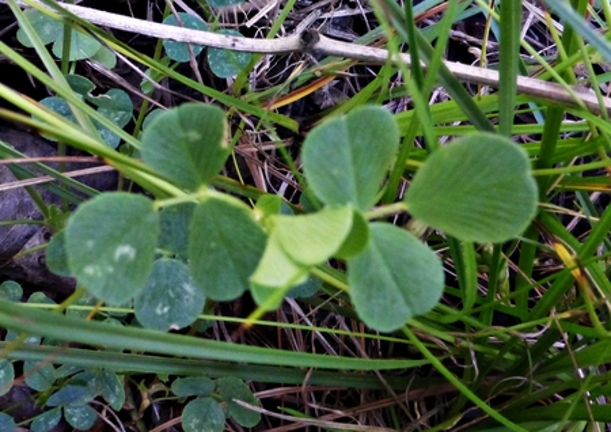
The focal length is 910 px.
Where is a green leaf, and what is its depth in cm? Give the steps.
Position in the image: (475, 189)
Edge pixels: (408, 192), (535, 188)
Size in pixels = √((535 − 408)² + (192 − 188)²) = 127 px
Physical size ≈ 1.9 cm
Distance from the camera = focal length × physical size / size in pixels = 910 × 1.9 / 127 = 13.6 cm
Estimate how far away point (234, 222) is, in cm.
13.4
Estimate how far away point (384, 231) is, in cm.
13.9
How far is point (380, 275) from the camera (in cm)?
13.5
